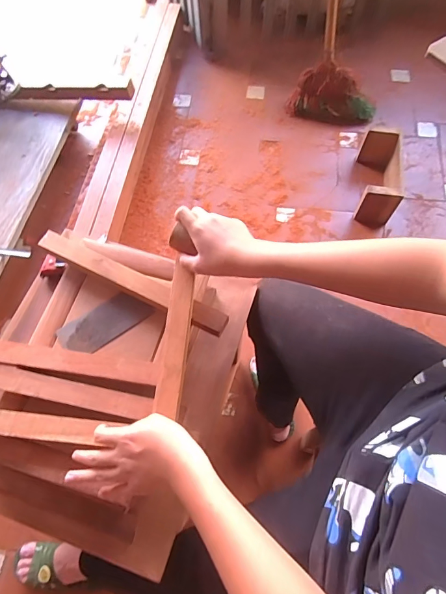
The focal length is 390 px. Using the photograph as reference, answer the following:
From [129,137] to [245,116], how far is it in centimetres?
48.1

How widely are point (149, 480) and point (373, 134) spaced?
1.335 m

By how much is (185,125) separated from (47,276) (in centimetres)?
108.1

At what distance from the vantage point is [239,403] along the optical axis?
1.103 m

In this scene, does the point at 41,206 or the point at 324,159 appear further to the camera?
the point at 324,159

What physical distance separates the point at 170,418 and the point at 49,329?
0.279 meters

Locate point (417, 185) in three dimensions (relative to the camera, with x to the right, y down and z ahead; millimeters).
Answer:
(715, -409, 1421)

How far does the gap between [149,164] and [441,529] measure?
1.443 m

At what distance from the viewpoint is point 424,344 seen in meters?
0.515

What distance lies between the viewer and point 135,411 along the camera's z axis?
0.538m

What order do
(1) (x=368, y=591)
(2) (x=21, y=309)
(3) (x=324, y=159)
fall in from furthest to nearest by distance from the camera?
(3) (x=324, y=159), (2) (x=21, y=309), (1) (x=368, y=591)

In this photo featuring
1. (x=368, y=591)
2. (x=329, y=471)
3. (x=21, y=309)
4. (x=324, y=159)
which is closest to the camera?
(x=368, y=591)

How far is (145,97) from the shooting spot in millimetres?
1491

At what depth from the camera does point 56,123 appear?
55.64 inches

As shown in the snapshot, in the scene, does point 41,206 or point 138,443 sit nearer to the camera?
point 138,443

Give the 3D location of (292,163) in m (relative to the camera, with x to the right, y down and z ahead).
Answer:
(0.262, -0.506, 1.468)

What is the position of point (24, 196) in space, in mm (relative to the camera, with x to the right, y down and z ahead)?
(-651, -329, 1269)

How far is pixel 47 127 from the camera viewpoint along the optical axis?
55.73 inches

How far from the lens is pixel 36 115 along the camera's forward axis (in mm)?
1446

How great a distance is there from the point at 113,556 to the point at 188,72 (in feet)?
5.669

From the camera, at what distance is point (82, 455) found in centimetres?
49.4

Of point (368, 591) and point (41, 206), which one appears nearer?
point (368, 591)

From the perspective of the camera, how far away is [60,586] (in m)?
0.906
